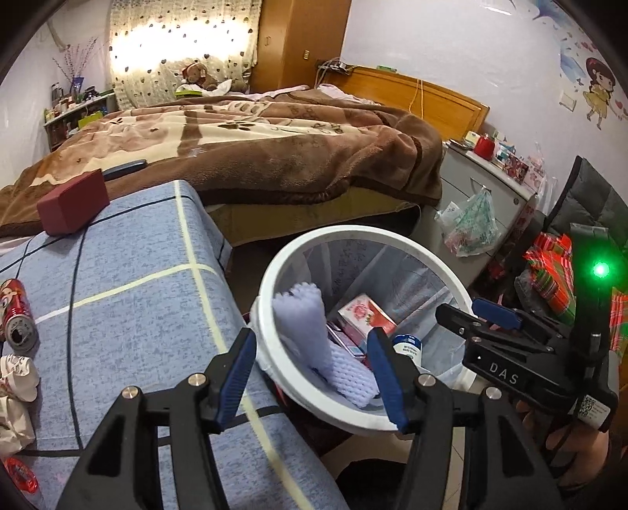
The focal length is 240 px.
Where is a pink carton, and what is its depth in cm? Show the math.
Location: (360, 314)
Edges: (348, 336), (379, 308)
Span in the image = sqrt((379 - 348)**2 + (336 - 308)**2) = 42 px
True span ~ 5.7 cm
Distance from the camera = focal length * true span / span in the image = 240 * 5.7 / 42 = 32.6 cm
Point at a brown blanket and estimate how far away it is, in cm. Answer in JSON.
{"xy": [297, 147], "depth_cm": 60.3}
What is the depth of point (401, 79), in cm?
106.8
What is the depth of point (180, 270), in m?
0.217
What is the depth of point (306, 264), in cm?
28.5
